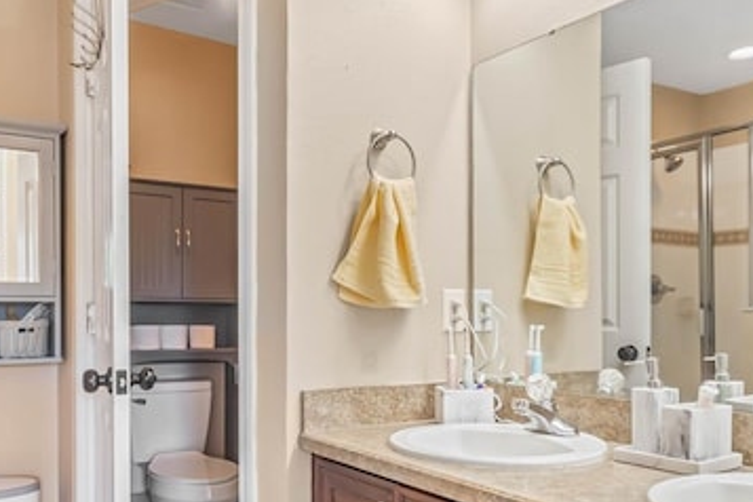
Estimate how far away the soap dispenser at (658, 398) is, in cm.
146.5
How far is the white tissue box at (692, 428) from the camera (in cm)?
137.8
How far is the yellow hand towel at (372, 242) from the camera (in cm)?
189.3
